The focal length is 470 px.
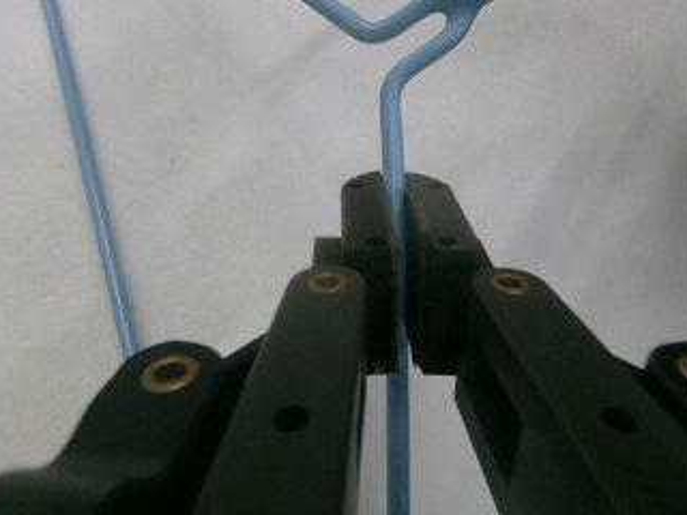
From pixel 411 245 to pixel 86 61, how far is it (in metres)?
0.144

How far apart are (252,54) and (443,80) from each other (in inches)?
3.10

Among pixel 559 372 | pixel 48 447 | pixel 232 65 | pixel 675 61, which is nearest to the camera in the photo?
pixel 559 372

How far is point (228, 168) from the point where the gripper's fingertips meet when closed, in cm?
7.9

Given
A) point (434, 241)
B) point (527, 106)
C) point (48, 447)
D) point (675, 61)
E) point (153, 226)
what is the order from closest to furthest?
point (434, 241)
point (48, 447)
point (153, 226)
point (527, 106)
point (675, 61)

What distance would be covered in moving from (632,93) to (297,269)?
0.184 m

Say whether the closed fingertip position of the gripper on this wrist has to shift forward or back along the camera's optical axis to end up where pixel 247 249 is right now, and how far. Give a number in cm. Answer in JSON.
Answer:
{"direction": "forward", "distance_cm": 4.7}

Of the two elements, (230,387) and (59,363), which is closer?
(230,387)

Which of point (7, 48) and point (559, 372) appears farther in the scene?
point (7, 48)

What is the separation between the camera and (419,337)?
8.5cm

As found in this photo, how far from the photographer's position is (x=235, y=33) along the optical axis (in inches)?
7.20

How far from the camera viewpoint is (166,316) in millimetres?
143

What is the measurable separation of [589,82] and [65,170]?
22.0cm

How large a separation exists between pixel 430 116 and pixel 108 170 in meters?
0.120

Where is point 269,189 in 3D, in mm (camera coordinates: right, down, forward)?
(-25, -23, 163)

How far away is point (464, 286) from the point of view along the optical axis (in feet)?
0.262

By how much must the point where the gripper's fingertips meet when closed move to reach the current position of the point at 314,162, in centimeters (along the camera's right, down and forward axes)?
(-2.0, -3.0, 6.3)

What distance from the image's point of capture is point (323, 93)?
0.594 ft

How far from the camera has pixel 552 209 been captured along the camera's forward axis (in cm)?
18.4

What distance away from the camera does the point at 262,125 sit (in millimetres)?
172

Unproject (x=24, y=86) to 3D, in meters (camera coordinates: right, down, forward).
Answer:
(-0.106, -0.057, 0.159)

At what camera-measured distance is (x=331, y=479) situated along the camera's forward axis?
44 millimetres

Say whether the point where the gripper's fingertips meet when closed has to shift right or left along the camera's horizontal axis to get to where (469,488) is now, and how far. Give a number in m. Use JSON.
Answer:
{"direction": "right", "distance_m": 0.029}

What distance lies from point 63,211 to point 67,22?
7.5 cm

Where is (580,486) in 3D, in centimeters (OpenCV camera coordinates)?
(2.4, 2.3, 4.5)

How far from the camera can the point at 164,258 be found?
0.149 m

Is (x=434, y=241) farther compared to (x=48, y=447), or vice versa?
(x=48, y=447)
